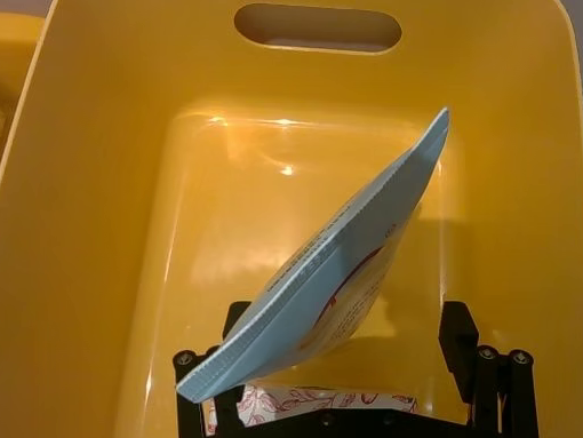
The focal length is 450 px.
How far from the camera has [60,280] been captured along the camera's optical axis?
19.5 centimetres

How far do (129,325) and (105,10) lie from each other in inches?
6.24

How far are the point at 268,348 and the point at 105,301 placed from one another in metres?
0.16

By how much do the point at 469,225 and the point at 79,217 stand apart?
201 mm

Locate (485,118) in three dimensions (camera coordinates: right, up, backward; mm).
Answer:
(103, 54, -233)

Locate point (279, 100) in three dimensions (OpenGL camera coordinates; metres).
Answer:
(-0.007, 0.073, -0.280)

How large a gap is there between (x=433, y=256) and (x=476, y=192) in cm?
4.5

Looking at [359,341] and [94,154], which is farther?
[359,341]

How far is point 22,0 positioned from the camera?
0.780 feet

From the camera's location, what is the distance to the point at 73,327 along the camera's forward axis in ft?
0.68

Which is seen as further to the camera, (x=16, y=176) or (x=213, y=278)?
(x=213, y=278)

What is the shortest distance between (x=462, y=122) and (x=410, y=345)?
5.22 inches

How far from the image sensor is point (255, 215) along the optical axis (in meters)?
0.28

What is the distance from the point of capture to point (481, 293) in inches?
8.92

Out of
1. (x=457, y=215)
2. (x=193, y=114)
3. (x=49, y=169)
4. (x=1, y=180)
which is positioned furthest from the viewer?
(x=193, y=114)

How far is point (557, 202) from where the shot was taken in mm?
166

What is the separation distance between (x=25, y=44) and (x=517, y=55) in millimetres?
240

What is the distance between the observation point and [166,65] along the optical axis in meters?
0.25

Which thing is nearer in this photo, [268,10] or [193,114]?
[268,10]

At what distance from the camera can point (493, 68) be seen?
0.695ft

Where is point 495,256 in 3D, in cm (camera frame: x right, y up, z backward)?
(10.1, -1.9, -21.6)

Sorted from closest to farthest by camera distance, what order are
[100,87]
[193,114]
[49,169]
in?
[49,169] < [100,87] < [193,114]

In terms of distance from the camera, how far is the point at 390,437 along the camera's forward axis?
0.371 feet
